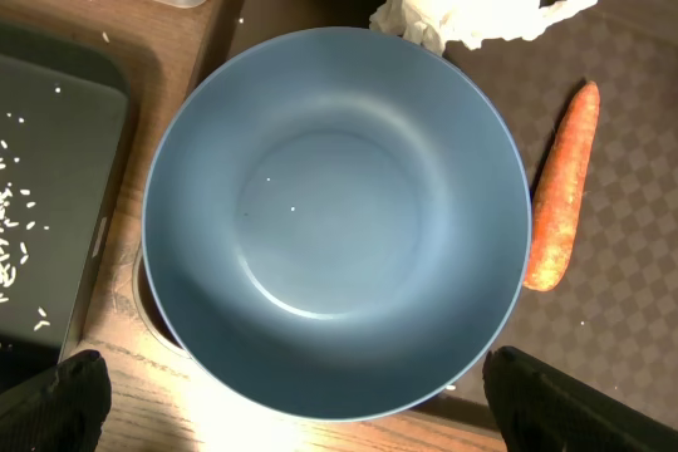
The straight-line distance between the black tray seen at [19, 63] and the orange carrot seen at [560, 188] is 32.6 cm.
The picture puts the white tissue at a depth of 23.4 cm.
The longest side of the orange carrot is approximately 12.8 cm.
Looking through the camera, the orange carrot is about 24.3 cm away.
